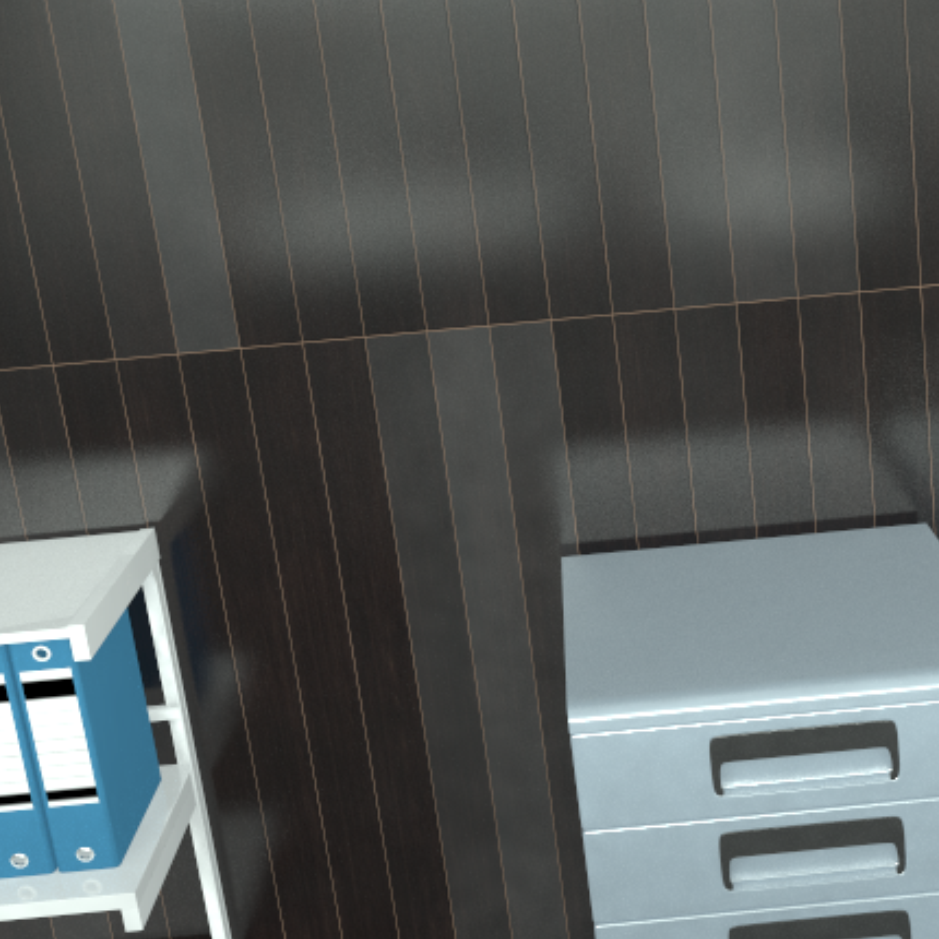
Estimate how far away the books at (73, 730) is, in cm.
230.5
